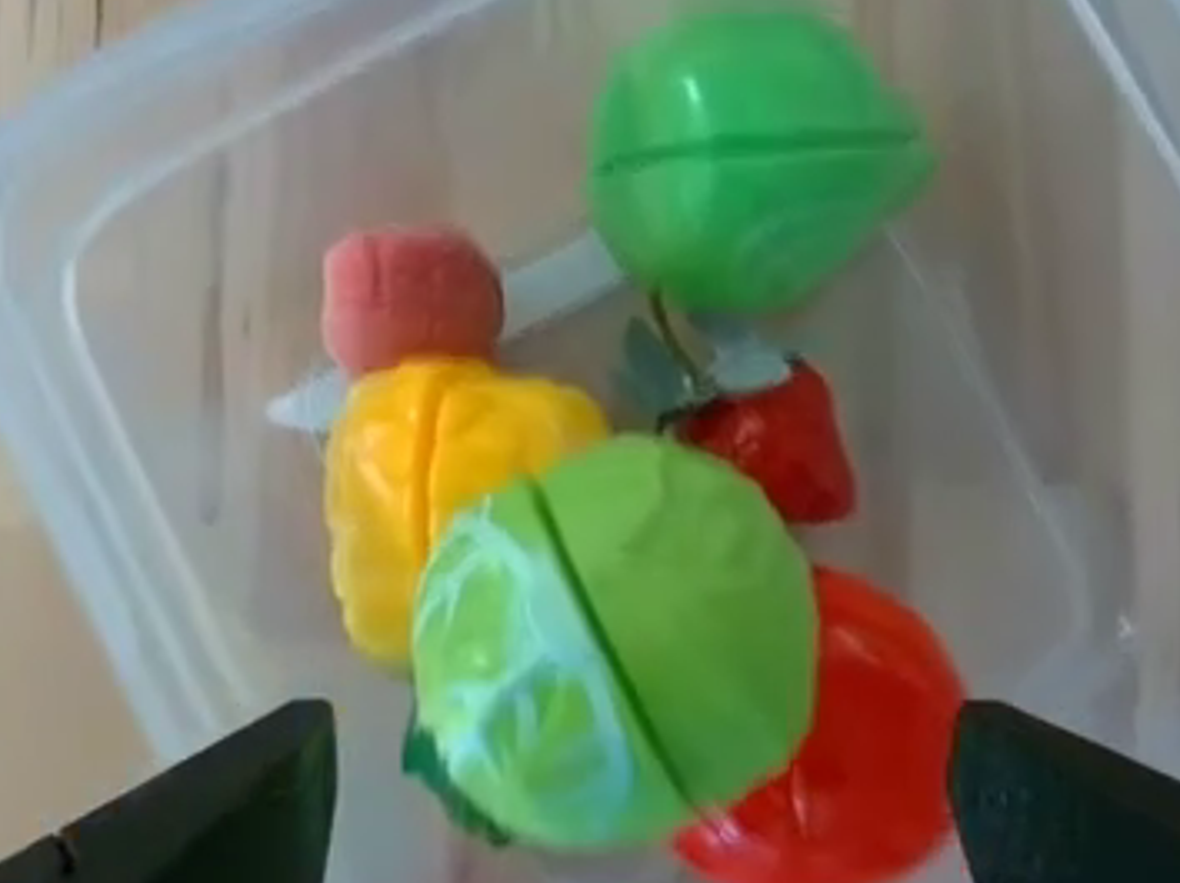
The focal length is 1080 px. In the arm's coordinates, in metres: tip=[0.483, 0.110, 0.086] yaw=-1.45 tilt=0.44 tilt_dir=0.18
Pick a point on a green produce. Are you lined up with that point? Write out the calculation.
Green produce: at (611, 641)
Spot straight below the gripper: (661, 750)
Offset right in the picture ≈ -0.006 m
Offset up in the picture ≈ 0.013 m
Picture right, in the arm's axes = (cos(yaw), sin(yaw)) = (cos(-1.45), sin(-1.45)) = (0.121, -0.993)
Picture up, in the arm's axes = (-sin(yaw), cos(yaw)) = (0.993, 0.121)
Move = offset right * picture right + offset up * picture up = -0.006 * (0.121, -0.993) + 0.013 * (0.993, 0.121) = (0.012, 0.008) m
Goal = tip + move = (0.483, 0.110) + (0.012, 0.008) = (0.495, 0.118) m
Distance to move = sqrt(0.012^2 + 0.008^2) = 0.014 m
Lined up (within 0.02 m)? 0.014 < 0.02, so yes
